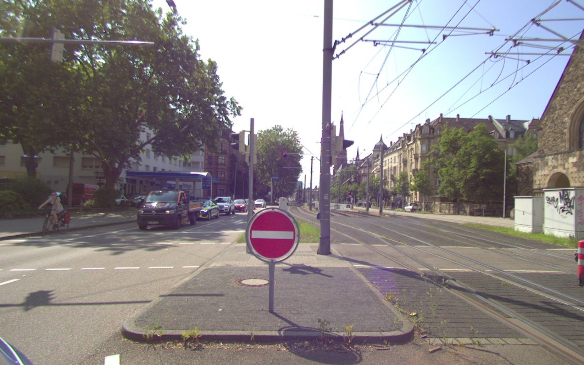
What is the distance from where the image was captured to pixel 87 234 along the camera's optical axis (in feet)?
51.2

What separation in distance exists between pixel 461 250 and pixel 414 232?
6459 millimetres

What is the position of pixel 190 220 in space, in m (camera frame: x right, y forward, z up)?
(-5.77, 20.20, -2.10)

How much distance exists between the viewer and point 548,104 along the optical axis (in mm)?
41181

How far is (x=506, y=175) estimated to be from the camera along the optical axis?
158ft

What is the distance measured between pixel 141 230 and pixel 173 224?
68.7 inches

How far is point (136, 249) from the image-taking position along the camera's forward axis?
10.5 metres

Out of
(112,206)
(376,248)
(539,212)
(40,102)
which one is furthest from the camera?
(112,206)

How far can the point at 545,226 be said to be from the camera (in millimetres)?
16628

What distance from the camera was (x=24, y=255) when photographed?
30.7ft

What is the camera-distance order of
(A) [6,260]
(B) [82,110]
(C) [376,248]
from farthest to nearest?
(B) [82,110]
(C) [376,248]
(A) [6,260]

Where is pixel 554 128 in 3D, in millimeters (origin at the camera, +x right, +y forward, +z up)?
(30480, 40326, 6058)

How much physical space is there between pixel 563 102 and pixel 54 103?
167 feet

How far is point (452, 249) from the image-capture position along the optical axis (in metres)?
11.0

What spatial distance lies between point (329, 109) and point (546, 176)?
37411 millimetres

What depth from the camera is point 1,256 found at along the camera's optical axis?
360 inches

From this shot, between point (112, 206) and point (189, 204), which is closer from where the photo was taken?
point (189, 204)

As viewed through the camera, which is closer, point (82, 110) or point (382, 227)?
point (382, 227)

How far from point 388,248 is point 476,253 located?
2.54 meters

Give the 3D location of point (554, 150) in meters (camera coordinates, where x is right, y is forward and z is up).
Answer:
(30.47, 40.26, 3.59)

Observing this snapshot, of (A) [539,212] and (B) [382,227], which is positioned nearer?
(A) [539,212]

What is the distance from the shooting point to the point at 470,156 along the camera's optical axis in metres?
49.1

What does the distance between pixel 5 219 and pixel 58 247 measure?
11.9m
